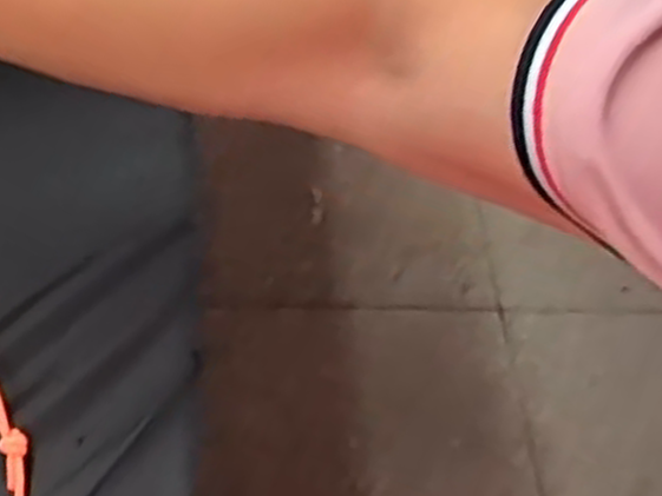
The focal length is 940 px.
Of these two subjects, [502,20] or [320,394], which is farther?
[320,394]

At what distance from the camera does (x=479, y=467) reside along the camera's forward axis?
50.80 inches

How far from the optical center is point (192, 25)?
30.7cm

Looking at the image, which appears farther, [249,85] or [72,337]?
[72,337]

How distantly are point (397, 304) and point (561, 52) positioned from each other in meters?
1.074

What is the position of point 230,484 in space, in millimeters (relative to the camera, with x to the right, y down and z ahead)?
(-131, 306, 1219)

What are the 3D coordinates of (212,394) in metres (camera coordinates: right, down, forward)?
(-0.162, 0.199, 1.277)

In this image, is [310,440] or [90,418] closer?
[90,418]

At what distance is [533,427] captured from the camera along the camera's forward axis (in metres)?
1.309

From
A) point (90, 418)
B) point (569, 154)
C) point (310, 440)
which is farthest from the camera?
point (310, 440)

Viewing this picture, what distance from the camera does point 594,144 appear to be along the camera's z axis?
272 millimetres

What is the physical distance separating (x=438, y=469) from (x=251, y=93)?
1.026 meters

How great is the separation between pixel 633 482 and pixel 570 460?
0.078 metres

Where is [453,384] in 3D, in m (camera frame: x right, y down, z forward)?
(0.163, 0.186, 1.324)

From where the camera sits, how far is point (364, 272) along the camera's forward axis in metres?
1.334

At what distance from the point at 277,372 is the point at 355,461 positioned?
15.6 cm

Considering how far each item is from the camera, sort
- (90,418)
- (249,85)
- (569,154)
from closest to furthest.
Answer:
(569,154) < (249,85) < (90,418)

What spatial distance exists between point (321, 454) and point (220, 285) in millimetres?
270

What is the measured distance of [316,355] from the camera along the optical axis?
4.320 feet

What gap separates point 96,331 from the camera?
0.450 m

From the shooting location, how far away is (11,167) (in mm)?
521

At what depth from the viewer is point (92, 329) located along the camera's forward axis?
45.0 cm

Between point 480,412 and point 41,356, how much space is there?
955 mm
